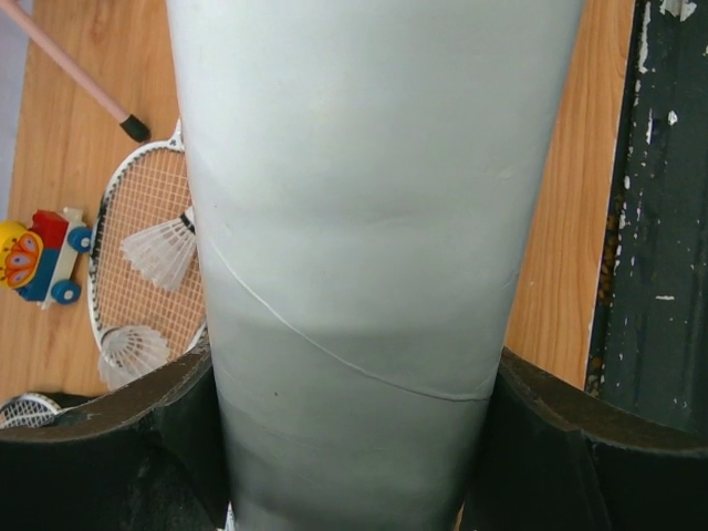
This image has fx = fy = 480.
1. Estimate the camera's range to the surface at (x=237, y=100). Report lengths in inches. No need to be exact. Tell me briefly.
It's about 3 inches away.
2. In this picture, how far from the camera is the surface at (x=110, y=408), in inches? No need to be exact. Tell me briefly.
Approximately 3 inches.
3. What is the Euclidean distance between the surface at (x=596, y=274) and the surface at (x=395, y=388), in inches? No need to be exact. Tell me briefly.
Around 10 inches, point to point.
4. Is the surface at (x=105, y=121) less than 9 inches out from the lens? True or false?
False.
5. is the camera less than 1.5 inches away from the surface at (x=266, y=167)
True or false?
False.
